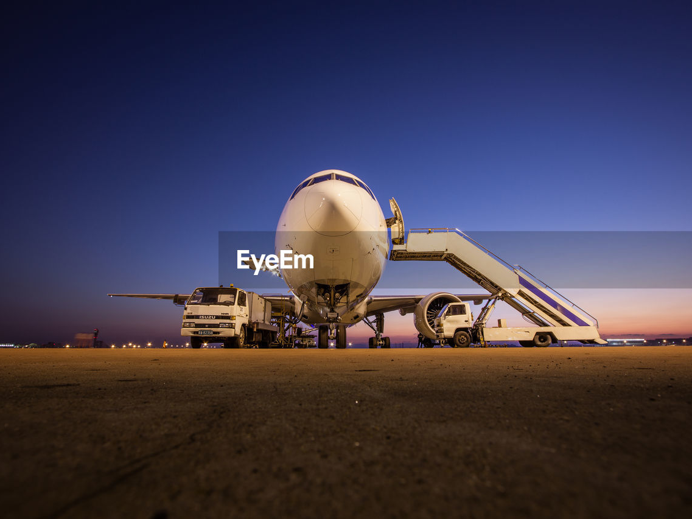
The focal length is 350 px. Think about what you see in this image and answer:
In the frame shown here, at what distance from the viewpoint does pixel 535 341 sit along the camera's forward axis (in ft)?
44.6

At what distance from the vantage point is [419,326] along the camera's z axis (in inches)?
526

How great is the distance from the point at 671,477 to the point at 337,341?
44.7 feet

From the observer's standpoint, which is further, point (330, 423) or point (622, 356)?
point (622, 356)

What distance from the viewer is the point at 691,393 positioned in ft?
7.31

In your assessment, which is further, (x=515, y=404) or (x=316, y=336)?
(x=316, y=336)

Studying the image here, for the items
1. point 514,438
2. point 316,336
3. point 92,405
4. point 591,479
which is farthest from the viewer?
point 316,336

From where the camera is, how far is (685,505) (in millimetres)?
758

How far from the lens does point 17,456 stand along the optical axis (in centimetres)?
98

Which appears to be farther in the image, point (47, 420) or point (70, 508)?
point (47, 420)

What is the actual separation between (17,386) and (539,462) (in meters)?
3.26

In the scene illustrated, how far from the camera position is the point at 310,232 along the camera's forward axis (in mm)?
8001

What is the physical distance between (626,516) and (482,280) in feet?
48.4

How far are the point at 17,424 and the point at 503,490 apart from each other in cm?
175

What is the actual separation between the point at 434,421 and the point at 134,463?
113cm

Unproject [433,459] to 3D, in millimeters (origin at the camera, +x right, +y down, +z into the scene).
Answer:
(256, 593, 1041)

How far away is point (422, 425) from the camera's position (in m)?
1.44

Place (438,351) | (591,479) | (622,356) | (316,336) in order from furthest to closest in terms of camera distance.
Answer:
1. (316,336)
2. (438,351)
3. (622,356)
4. (591,479)

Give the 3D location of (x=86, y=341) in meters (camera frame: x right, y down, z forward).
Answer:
(-20.87, 6.57, 27.27)

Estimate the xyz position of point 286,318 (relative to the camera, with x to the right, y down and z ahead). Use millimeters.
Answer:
(-3645, 3598, 20983)

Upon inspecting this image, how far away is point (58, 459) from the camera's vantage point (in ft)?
3.18

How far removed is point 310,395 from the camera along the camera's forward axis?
2.18 m

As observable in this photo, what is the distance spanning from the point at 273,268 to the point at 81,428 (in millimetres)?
9374
